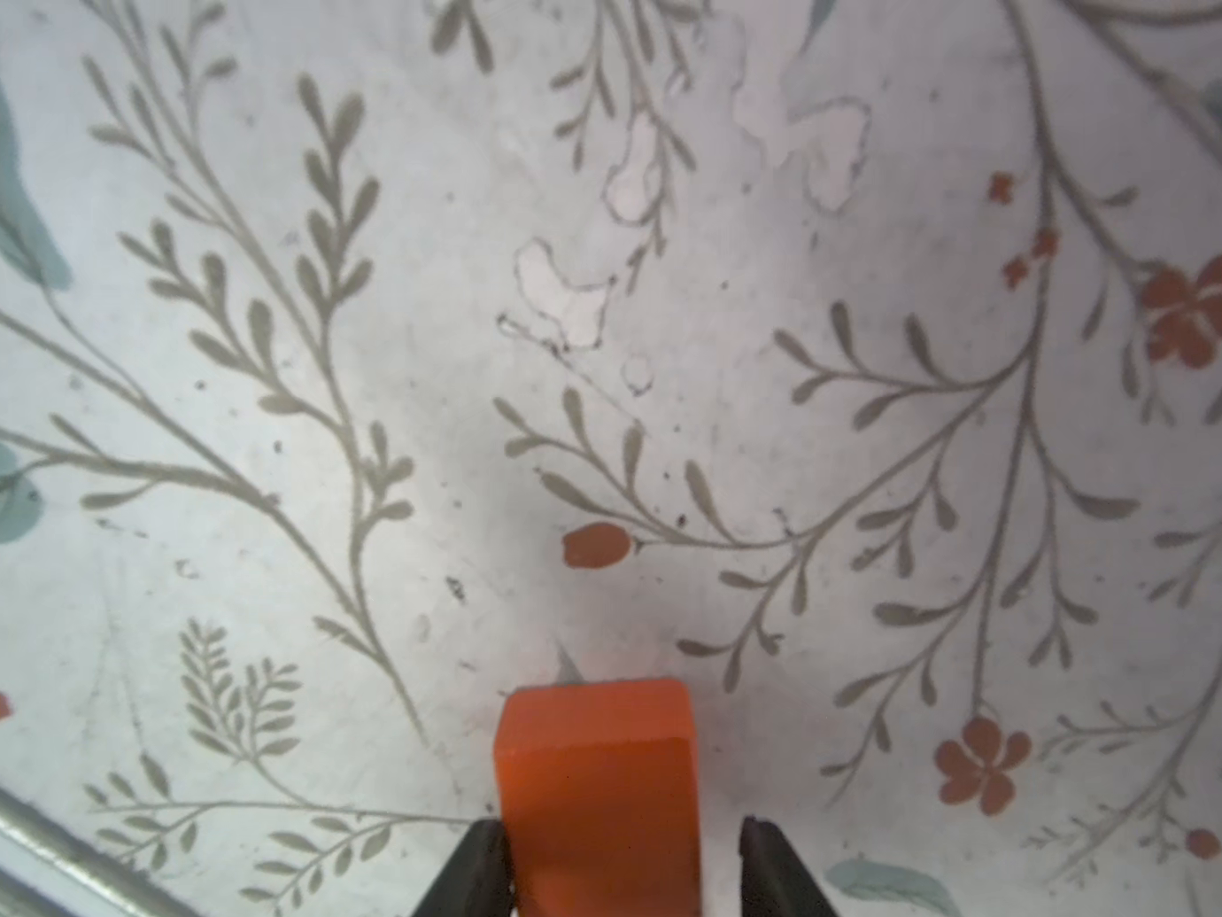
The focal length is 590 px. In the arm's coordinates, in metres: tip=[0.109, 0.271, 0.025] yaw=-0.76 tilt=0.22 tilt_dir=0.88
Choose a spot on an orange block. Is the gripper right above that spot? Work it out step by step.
Orange block: pixel (606, 875)
Where the gripper would land: (619, 857)
Error right in the image: about -0.002 m
Error up in the image: about -0.001 m
Image right, in the arm's axes = (cos(yaw), sin(yaw)) = (cos(-0.76), sin(-0.76)) = (0.725, -0.689)
Image up, in the arm's axes = (-sin(yaw), cos(yaw)) = (0.689, 0.725)
Move = error right * image right + error up * image up = -0.002 * (0.725, -0.689) + (-0.001) * (0.689, 0.725) = (-0.002, 0.001) m
Goal = tip + move = (0.109, 0.271) + (-0.002, 0.001) = (0.107, 0.272) m
Distance to move = sqrt((-0.002)^2 + 0.001^2) = 0.002 m
Lined up (within 0.02 m)? 0.002 < 0.02, so yes
